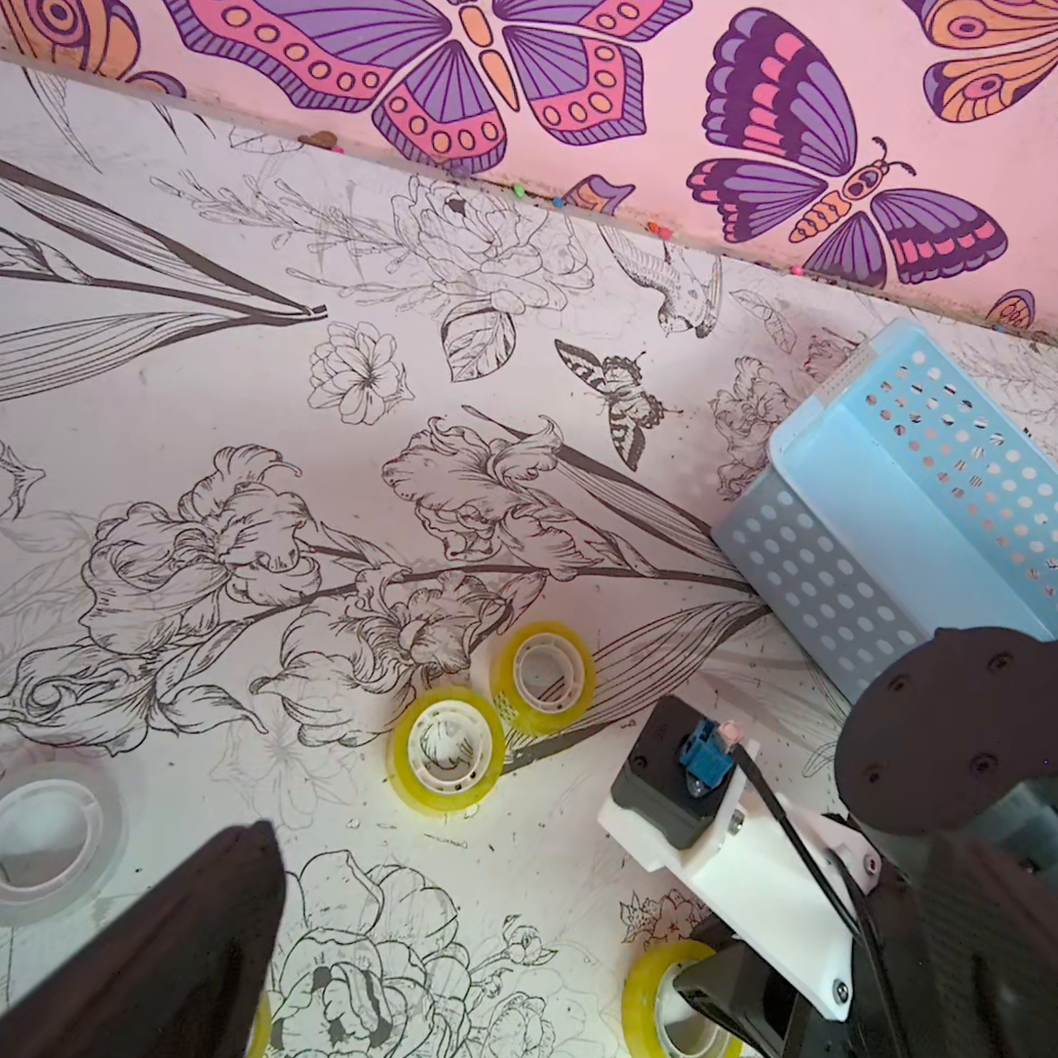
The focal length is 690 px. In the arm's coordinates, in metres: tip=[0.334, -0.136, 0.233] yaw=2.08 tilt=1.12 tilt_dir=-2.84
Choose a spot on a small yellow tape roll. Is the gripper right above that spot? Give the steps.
Small yellow tape roll: pixel (546, 672)
Where the gripper would land: (374, 948)
Offset right in the image ≈ 0.062 m
Offset up in the image ≈ 0.109 m
Image right, in the arm's axes = (cos(yaw), sin(yaw)) = (cos(2.08), sin(2.08)) = (-0.487, 0.873)
Image up, in the arm's axes = (-sin(yaw), cos(yaw)) = (-0.873, -0.487)
Move = offset right · image right + offset up · image up = 0.062 · (-0.487, 0.873) + 0.109 · (-0.873, -0.487) = (-0.125, 0.001) m
Goal = tip + move = (0.334, -0.136) + (-0.125, 0.001) = (0.209, -0.135) m
Length of the move = √((-0.125)² + 0.001²) = 0.125 m
Lined up (within 0.02 m)? 0.125 ≥ 0.02, so no
